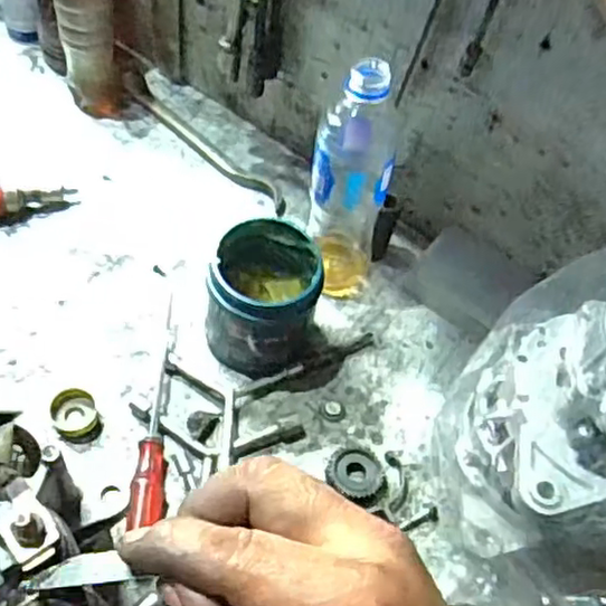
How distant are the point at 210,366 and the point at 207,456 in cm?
8.3

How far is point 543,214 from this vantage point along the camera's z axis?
65.0 cm

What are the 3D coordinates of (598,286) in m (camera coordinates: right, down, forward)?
(0.178, -0.009, 0.488)

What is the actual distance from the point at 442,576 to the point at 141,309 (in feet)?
1.09

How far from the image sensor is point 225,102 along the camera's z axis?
800 mm

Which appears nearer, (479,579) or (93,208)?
(479,579)

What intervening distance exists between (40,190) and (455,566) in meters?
0.49

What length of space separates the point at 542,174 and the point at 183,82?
1.310ft

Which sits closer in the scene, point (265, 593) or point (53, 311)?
point (265, 593)

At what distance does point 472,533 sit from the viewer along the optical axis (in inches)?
21.15

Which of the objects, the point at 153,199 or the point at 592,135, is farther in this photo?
the point at 153,199

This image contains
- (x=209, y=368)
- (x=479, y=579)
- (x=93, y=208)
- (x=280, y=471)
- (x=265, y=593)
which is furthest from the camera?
(x=93, y=208)

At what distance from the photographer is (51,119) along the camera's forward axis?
0.78m

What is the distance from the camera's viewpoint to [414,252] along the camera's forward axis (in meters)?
0.73

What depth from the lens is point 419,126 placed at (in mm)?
665

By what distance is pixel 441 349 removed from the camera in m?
0.69

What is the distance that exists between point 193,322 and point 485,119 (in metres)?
0.29

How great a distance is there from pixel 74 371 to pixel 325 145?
27.7cm

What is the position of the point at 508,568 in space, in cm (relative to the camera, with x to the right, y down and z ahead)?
(14.5, 19.1, 55.1)

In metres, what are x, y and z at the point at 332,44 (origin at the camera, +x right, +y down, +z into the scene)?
(0.023, -0.223, 0.670)

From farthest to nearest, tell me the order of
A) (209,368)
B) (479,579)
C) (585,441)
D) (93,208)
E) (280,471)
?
(93,208) > (209,368) > (479,579) > (585,441) > (280,471)

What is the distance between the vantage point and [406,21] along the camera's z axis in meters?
0.61

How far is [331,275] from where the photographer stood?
0.72m
